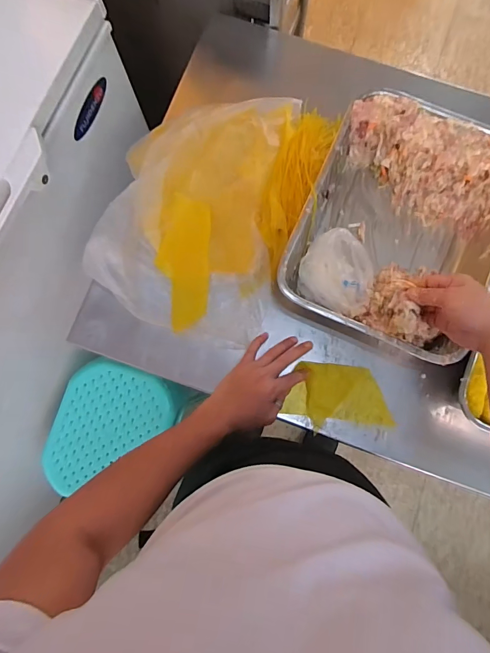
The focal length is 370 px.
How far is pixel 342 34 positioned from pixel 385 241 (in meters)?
1.803

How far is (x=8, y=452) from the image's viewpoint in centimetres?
80.9

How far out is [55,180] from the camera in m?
0.651

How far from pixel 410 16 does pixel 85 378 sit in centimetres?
247.3

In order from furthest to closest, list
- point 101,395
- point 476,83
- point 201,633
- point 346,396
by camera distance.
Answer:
point 476,83 → point 101,395 → point 346,396 → point 201,633

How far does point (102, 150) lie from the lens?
0.757 m

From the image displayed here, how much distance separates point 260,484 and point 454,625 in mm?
191

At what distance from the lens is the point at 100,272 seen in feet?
2.040

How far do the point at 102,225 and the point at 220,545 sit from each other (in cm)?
49.9

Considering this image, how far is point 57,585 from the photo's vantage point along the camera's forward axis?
0.310 m

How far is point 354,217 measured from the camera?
0.664m

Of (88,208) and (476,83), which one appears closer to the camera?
(88,208)

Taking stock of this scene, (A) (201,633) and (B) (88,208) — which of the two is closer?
(A) (201,633)

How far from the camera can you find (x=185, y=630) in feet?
0.799

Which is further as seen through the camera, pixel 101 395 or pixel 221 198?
pixel 101 395

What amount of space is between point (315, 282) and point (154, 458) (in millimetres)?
361

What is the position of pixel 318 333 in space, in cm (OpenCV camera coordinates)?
(12.7, 1.3, 62.9)

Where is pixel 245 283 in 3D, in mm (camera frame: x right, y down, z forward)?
(2, -75, 636)

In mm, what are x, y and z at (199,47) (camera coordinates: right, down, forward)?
(-91, -559, 736)

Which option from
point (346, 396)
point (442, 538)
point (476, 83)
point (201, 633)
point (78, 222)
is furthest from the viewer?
point (476, 83)

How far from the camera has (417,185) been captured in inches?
25.65

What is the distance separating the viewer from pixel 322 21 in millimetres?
1869

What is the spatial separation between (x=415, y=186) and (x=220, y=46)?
485 millimetres
